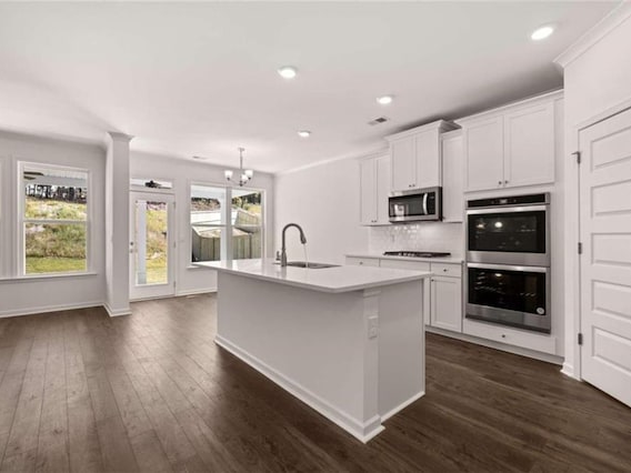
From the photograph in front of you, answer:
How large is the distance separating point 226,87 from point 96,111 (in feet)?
5.95

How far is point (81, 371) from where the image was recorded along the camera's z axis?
2774 mm

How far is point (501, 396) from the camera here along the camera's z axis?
2.28 meters

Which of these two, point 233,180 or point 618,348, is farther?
point 233,180

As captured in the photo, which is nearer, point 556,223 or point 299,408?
point 299,408

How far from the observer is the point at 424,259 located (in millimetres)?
3782

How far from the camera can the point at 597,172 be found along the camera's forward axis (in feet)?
7.74

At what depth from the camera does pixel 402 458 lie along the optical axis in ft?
5.44

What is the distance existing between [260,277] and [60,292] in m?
4.62

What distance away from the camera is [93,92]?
127 inches

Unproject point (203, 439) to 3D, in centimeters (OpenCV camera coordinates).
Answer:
(-65, 118, 183)

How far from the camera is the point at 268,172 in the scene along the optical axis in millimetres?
7407

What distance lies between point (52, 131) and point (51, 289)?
2.39 metres

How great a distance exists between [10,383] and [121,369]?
0.77 metres

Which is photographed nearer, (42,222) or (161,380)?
(161,380)

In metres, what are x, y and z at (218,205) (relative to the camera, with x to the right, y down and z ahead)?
(-2.10, -0.66, 6.80)

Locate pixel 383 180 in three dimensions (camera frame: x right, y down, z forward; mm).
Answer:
(1042, -854, 4738)

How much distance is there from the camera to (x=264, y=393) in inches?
93.2

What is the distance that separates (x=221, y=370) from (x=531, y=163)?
348 cm

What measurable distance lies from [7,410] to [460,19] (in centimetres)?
409

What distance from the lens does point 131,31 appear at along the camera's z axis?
225 cm

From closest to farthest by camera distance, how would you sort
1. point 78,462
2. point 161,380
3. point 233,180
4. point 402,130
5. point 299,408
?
point 78,462
point 299,408
point 161,380
point 402,130
point 233,180

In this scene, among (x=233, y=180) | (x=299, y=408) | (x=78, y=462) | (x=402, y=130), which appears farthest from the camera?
(x=233, y=180)
